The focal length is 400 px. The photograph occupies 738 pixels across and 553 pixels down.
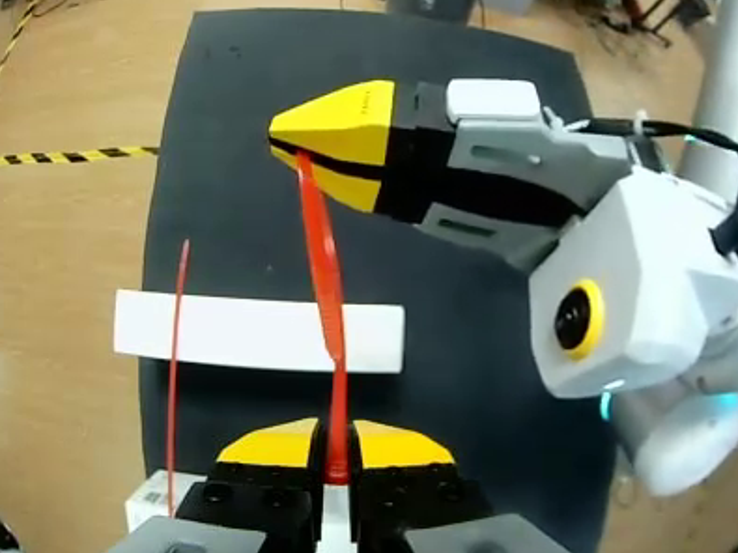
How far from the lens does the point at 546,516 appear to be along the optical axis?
1.541 ft

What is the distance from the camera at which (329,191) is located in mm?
156

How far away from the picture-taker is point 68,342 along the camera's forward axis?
1074mm

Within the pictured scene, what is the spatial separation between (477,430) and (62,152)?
164.1 centimetres

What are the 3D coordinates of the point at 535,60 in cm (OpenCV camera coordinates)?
(29.7, -36.9, 57.3)

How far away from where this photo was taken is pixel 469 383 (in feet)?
1.58

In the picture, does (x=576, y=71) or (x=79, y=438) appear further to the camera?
(x=79, y=438)

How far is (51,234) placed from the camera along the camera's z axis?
1.11 metres

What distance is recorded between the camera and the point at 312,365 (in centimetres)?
35.0

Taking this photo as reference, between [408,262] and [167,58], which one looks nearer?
[408,262]

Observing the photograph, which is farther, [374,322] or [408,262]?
[408,262]

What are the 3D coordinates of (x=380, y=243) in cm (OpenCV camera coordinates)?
(1.4, -4.0, 48.7)

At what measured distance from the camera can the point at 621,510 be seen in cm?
126.5

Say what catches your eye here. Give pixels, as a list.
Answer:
- red tape (324, 275)

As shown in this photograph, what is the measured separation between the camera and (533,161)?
0.12m

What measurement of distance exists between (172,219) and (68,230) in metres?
1.07

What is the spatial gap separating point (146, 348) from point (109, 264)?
3.465 feet

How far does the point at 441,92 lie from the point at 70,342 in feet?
4.77
